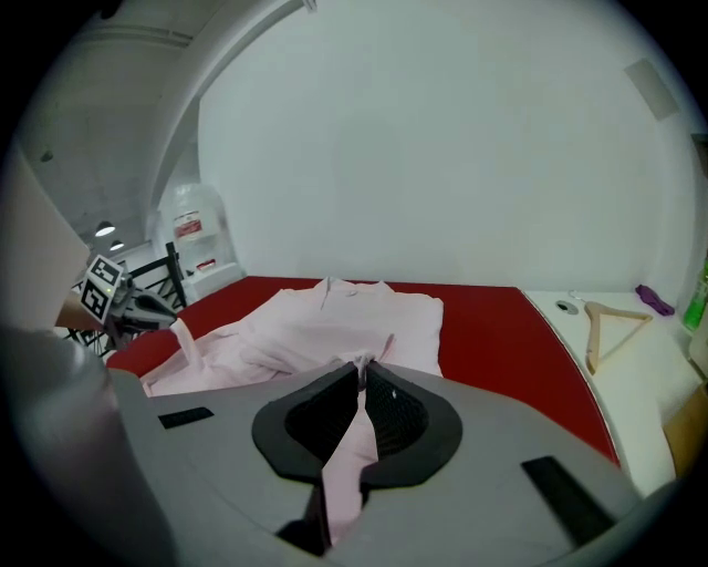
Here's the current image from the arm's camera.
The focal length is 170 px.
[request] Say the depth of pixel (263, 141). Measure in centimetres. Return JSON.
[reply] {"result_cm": 49.4}
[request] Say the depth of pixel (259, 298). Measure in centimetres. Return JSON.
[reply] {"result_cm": 52.5}
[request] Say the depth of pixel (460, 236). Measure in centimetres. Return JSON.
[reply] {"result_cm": 40.3}
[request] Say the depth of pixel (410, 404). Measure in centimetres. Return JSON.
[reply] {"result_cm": 6.5}
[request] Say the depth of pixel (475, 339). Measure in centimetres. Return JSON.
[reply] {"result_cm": 24.8}
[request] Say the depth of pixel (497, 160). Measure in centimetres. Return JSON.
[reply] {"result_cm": 29.1}
